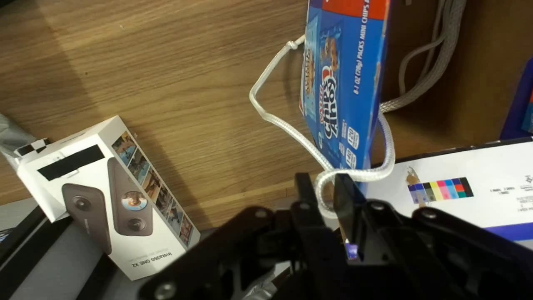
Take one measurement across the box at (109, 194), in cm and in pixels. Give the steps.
Actual size: about 12.6 cm
Edge pixels: (74, 220), (152, 165)
Size in pixels = sqrt((152 - 74)^2 + (220 - 165)^2) = 95 px
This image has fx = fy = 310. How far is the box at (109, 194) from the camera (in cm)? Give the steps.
Distance = focal length * actual size / size in pixels = 310 * 12.6 / 95 = 41.1 cm
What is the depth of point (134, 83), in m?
0.384
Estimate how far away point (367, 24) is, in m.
0.146
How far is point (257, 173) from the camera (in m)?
0.449
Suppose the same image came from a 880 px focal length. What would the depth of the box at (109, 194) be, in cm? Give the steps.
Distance = focal length * actual size / size in pixels = 880 * 12.6 / 95 = 116.7 cm
